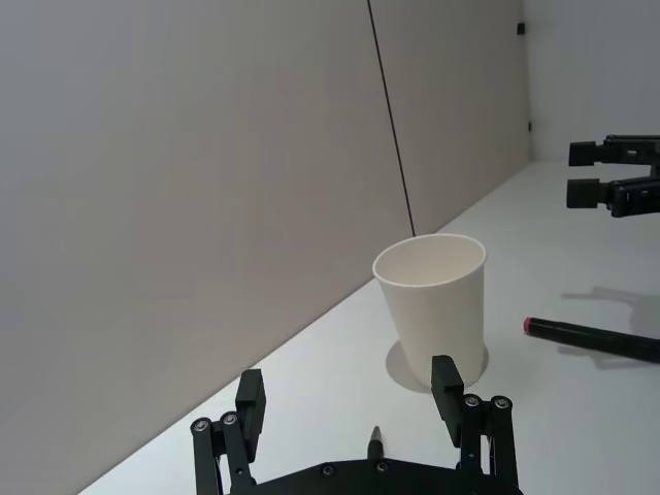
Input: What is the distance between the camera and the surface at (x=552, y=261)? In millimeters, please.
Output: 467 mm
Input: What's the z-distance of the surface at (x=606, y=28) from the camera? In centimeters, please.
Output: 62.3 cm
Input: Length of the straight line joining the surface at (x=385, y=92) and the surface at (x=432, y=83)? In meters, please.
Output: 0.101 m
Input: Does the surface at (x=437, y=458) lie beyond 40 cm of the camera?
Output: no
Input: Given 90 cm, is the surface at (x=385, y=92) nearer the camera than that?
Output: yes
